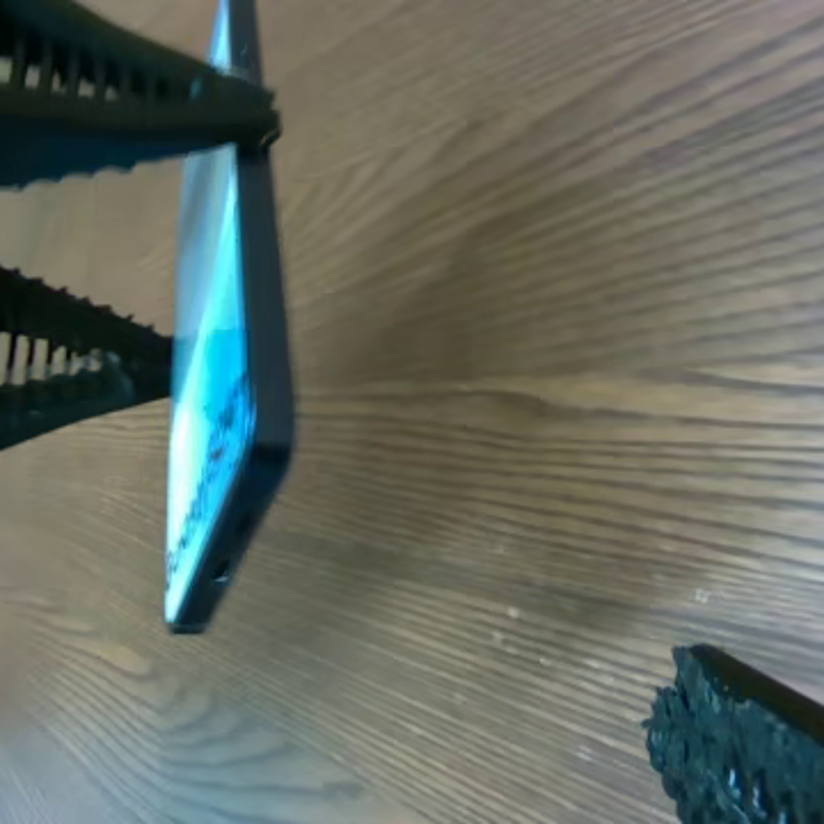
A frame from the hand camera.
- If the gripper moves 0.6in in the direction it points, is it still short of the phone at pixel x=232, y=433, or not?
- yes
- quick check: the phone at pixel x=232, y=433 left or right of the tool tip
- left
